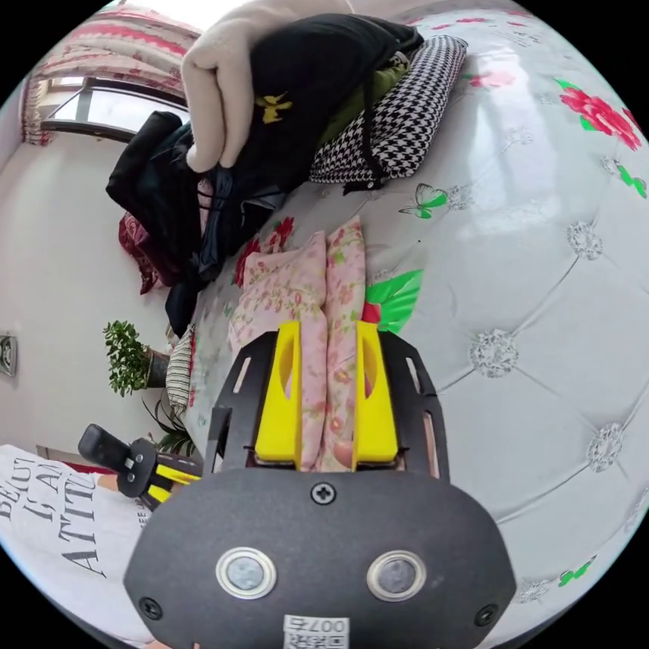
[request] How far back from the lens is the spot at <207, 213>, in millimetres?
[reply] Estimated at 423 millimetres.
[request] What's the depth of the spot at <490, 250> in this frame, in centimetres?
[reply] 13.7 centimetres.
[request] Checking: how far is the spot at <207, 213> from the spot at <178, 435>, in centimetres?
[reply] roughly 147.0 centimetres
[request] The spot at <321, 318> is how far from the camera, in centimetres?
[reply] Depth: 24.4 centimetres.
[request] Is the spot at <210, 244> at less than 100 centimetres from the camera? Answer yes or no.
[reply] Yes.
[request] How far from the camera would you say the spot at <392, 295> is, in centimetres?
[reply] Depth: 19.9 centimetres.
